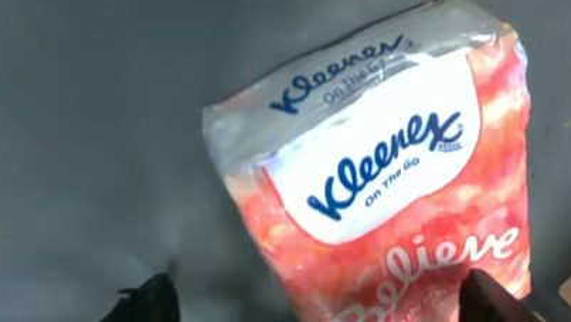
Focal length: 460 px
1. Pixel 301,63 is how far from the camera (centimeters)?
About 8.4cm
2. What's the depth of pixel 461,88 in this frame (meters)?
About 0.073m
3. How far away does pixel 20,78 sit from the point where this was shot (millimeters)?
About 75mm
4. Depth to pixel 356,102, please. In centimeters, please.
About 7.1cm
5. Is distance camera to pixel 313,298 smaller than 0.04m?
No
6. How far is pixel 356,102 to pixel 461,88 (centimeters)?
About 1.8cm
